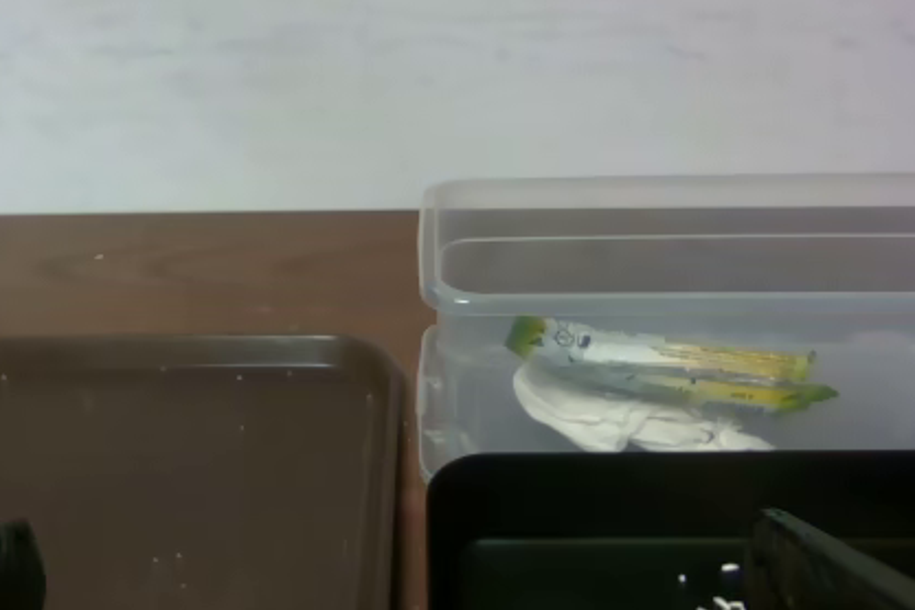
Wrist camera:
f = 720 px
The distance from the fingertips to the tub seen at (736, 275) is 35 cm.
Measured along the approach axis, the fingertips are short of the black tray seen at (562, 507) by 17 cm.
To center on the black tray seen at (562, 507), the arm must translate right.
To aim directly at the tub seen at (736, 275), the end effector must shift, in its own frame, down.
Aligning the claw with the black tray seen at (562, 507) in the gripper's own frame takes 8 cm to the right and 13 cm down.
